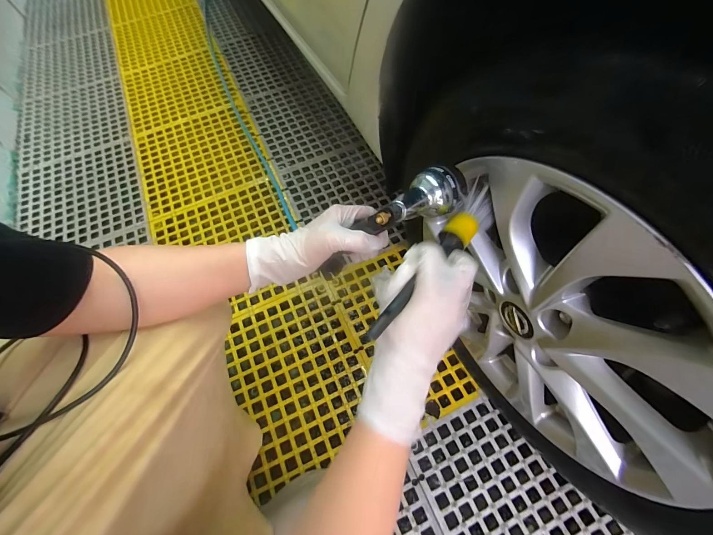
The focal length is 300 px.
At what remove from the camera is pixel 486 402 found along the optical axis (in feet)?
2.02

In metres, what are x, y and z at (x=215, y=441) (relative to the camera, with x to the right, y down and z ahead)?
(-0.185, 0.229, 0.395)

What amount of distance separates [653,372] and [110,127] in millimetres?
1432

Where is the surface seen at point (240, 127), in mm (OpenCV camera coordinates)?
(-382, -460, 989)

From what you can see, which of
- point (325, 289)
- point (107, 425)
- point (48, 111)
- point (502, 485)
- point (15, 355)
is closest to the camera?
point (107, 425)

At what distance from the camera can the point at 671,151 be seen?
184 mm

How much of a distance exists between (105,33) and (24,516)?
169.7cm

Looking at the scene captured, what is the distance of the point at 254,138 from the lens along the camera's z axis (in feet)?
3.20

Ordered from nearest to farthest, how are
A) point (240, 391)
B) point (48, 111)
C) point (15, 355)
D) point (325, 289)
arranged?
point (15, 355)
point (240, 391)
point (325, 289)
point (48, 111)

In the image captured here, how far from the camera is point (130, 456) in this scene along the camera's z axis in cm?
24.1

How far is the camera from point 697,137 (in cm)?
17.2

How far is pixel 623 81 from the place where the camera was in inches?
7.50

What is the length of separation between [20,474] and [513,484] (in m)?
0.68

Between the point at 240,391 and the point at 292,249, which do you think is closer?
the point at 292,249

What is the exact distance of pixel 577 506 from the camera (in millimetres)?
525

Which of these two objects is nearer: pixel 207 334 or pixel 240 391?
pixel 207 334

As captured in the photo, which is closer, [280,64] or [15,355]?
[15,355]

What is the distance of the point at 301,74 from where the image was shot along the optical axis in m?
1.10

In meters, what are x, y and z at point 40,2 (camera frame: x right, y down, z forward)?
(-1.355, -1.135, 1.286)

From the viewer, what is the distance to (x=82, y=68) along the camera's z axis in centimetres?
112.4

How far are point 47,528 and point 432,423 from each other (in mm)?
559

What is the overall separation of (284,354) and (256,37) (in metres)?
1.27

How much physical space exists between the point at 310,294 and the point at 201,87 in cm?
91.8
